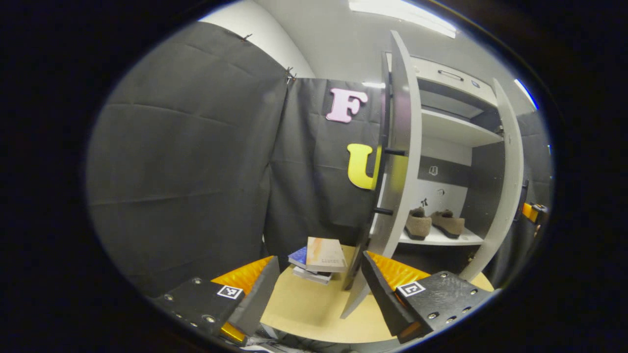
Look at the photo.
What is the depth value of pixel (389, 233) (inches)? Somewhere near 7.5 inches.
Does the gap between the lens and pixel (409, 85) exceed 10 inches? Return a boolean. false
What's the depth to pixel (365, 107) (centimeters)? That's 102.0 centimeters.
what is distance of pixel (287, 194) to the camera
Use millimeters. The camera is 1051 millimeters from pixel (287, 194).
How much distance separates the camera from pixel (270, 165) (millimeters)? Pixel (270, 165) sits about 1053 millimeters away.
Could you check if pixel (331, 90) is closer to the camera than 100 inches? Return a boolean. true
